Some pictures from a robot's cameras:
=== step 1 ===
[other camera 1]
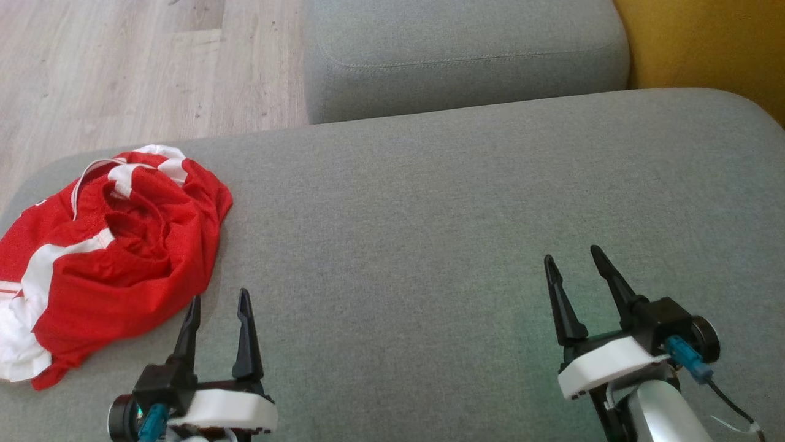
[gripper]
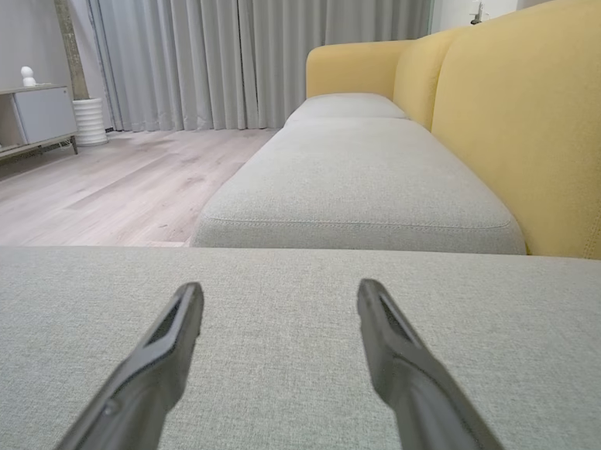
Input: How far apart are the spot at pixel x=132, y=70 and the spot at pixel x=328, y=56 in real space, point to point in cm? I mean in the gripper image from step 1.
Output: That's roughly 198.9 cm.
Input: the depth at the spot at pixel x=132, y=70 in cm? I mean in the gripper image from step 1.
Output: It's 367.6 cm away.
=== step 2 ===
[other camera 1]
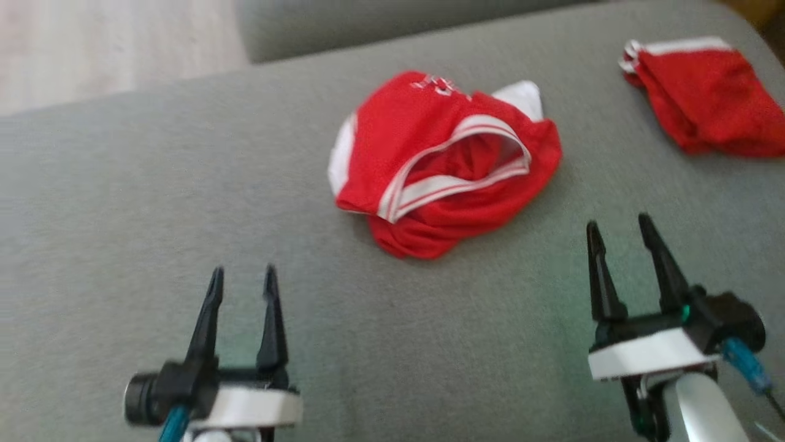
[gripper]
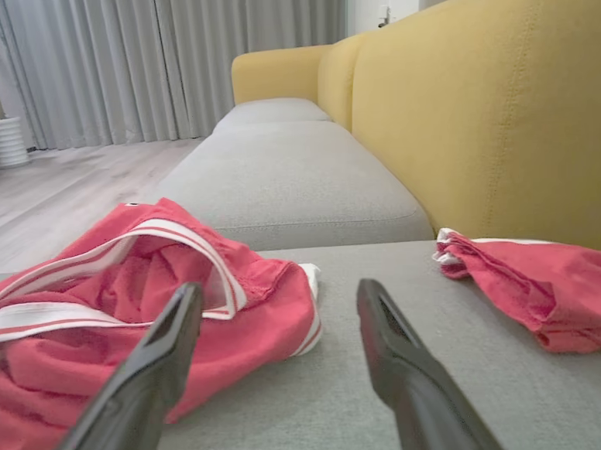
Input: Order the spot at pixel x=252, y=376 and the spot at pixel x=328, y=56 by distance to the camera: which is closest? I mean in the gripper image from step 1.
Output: That would be the spot at pixel x=252, y=376.
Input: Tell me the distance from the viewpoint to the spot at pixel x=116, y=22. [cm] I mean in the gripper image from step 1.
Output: It's roughly 353.8 cm from the lens.
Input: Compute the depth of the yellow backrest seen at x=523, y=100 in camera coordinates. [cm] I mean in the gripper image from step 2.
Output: Depth: 52.2 cm.
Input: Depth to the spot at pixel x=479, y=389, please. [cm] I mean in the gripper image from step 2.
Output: That's 23.2 cm.
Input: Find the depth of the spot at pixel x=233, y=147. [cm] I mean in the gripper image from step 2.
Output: About 105.9 cm from the camera.
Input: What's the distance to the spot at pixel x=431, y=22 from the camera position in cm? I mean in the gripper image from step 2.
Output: Close to 78.8 cm.
